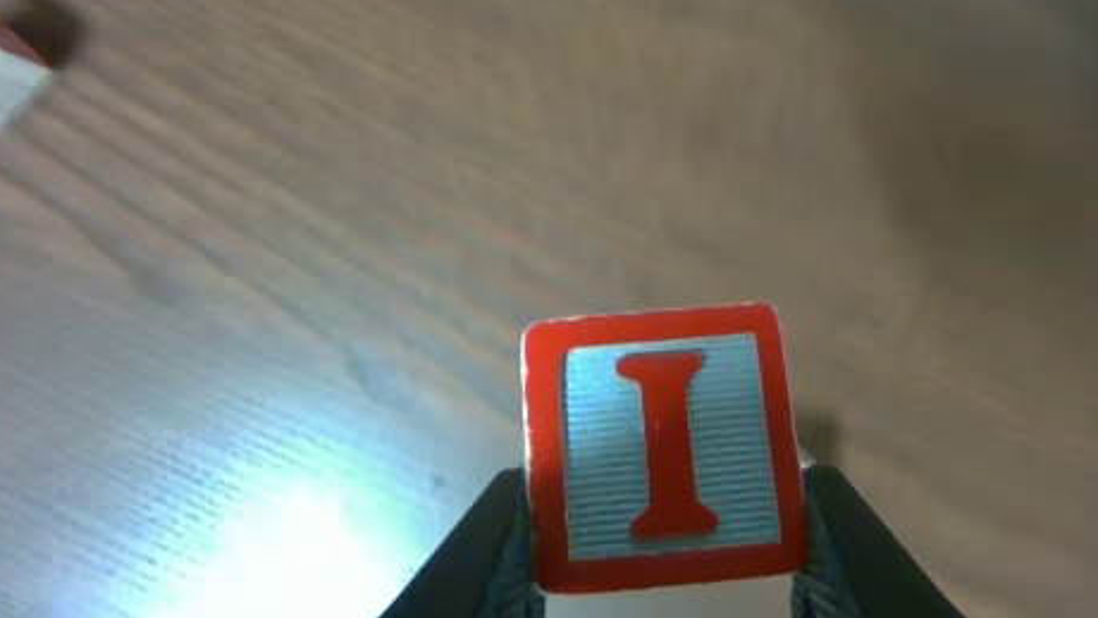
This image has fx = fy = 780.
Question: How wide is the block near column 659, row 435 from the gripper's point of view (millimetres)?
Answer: 30 mm.

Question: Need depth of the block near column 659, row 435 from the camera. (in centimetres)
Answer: 8.7 cm.

